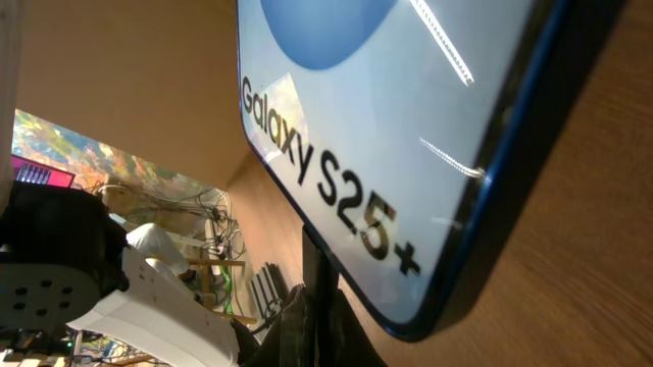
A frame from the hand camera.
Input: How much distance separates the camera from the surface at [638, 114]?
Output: Roughly 32.6 cm
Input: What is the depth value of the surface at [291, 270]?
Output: Roughly 60.7 cm
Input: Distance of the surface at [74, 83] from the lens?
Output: Roughly 63.9 cm
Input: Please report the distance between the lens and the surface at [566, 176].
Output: Roughly 35.0 cm
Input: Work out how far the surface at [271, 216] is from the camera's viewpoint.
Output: Roughly 71.1 cm
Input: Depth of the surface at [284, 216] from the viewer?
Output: Roughly 68.1 cm
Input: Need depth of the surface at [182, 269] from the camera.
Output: Roughly 185.0 cm
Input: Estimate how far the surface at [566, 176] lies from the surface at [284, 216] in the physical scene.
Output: Roughly 48.1 cm
